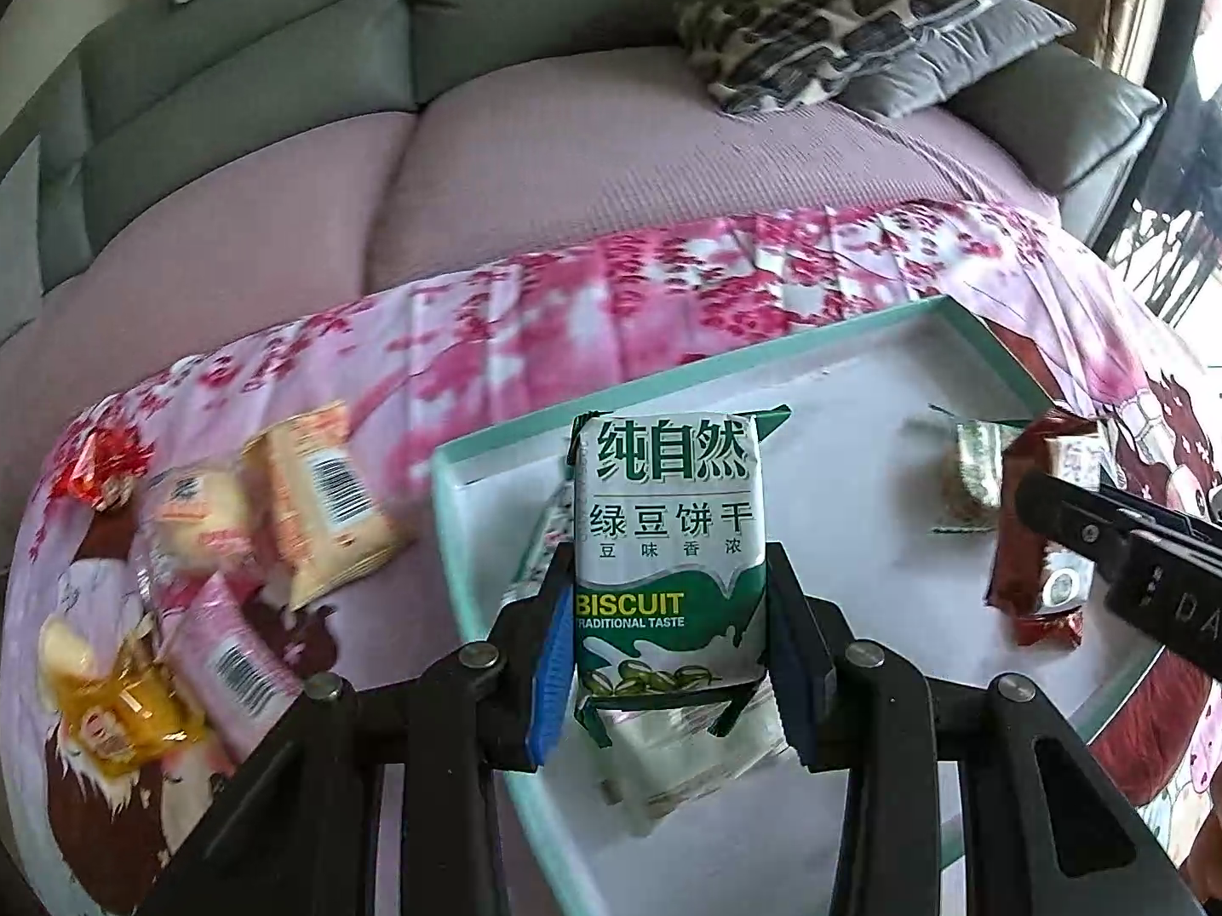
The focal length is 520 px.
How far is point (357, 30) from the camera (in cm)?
55.4
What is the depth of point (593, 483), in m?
0.108
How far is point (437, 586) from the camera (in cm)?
20.0
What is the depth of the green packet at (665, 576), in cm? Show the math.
Real span ~ 3.8 cm
Edge pixels: (576, 579), (765, 573)
Span in pixels = sqrt((765 - 576)**2 + (579 - 573)**2) = 189 px
Distance from the camera = focal length * real span / span in pixels = 520 * 3.8 / 189 = 10.5 cm
